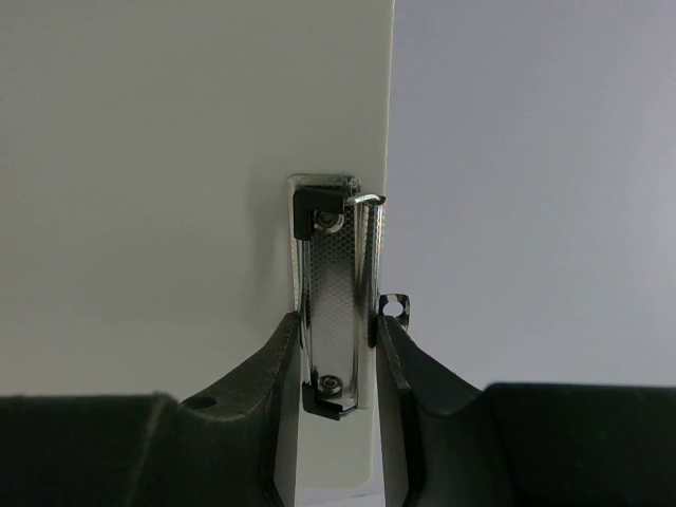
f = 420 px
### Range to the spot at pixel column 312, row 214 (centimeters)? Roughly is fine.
It's about 13 cm away.

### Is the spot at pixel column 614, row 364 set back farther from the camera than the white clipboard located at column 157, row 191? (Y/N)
Y

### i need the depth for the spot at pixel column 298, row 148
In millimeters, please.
It's about 132 mm away.

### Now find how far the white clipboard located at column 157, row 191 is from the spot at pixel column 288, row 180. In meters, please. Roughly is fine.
Roughly 0.05 m.

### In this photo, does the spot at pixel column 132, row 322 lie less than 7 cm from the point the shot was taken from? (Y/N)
N

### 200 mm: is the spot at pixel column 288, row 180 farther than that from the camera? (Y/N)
N

